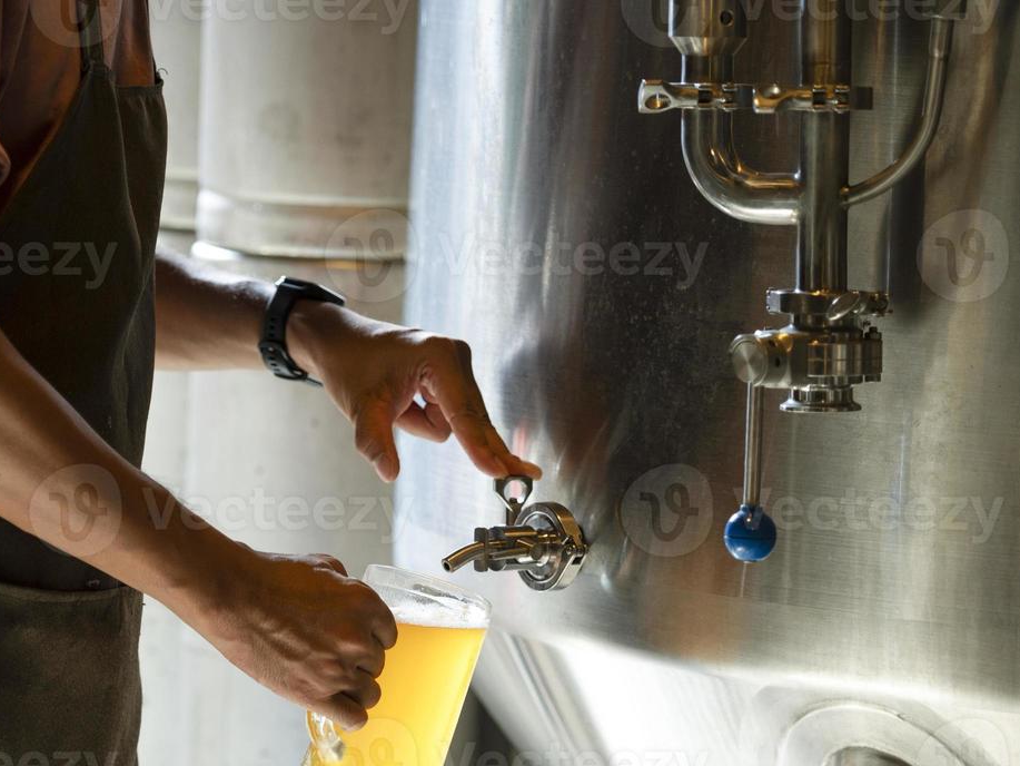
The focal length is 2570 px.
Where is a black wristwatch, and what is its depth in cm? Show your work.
Location: (280, 321)
Endpoints: (275, 373), (301, 281)
Apparent span = √((301 − 275)² + (373 − 281)²) = 96 px
True span ≈ 5.8 cm
Depth = focal length × true span ÷ apparent span = 2570 × 5.8 ÷ 96 = 155.3 cm
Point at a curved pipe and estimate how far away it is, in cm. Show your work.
Location: (922, 121)
Endpoints: (852, 207), (954, 23)
Apparent span = √((954 − 852)² + (207 − 23)²) = 210 px
True span ≈ 10.2 cm
Depth = focal length × true span ÷ apparent span = 2570 × 10.2 ÷ 210 = 124.8 cm
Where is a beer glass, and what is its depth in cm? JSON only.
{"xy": [398, 733], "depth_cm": 133.0}
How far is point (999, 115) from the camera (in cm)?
124.6
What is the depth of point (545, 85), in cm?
141.3
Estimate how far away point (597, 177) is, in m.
1.385
